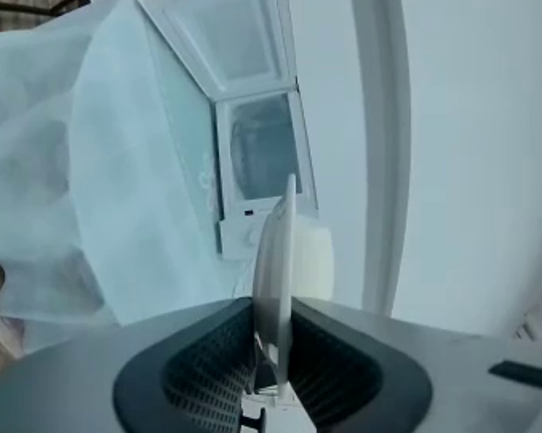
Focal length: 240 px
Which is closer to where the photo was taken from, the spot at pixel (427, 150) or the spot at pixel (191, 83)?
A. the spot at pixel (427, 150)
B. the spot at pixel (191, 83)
B. the spot at pixel (191, 83)

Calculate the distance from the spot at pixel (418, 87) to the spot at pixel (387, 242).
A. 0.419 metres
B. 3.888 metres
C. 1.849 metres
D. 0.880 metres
D. 0.880 metres

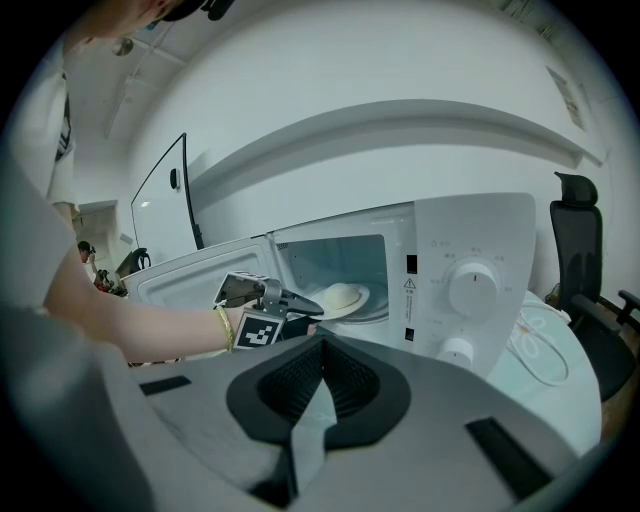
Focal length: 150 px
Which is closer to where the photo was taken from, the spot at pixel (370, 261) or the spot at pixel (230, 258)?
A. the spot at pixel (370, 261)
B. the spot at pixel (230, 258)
B. the spot at pixel (230, 258)

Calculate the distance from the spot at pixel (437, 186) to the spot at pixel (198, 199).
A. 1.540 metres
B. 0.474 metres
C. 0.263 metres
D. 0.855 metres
A. 1.540 metres

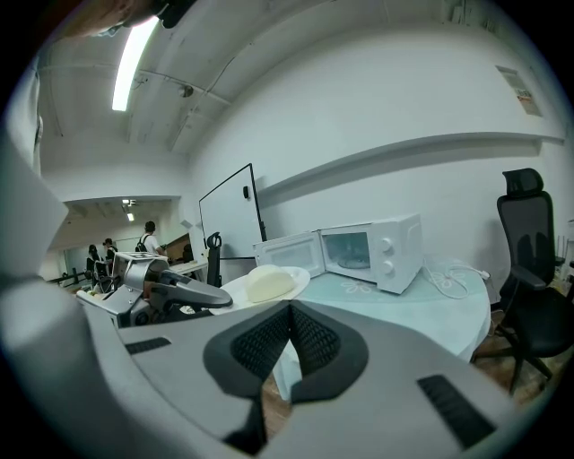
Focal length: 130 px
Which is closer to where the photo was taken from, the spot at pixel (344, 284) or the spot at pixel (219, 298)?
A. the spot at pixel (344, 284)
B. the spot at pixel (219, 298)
B. the spot at pixel (219, 298)

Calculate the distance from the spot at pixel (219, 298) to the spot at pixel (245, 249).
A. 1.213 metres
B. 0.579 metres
A. 1.213 metres

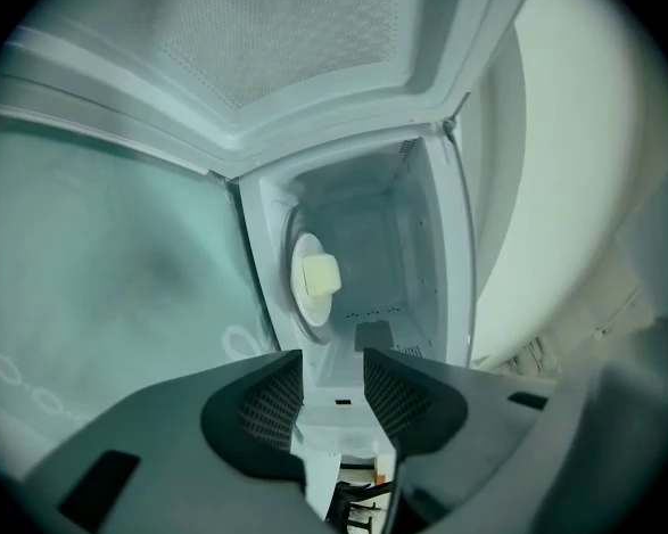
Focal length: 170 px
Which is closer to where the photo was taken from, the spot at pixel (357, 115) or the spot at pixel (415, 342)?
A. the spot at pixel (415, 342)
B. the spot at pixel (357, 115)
B. the spot at pixel (357, 115)

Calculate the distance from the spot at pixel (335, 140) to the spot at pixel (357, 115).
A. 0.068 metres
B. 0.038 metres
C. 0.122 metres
B. 0.038 metres

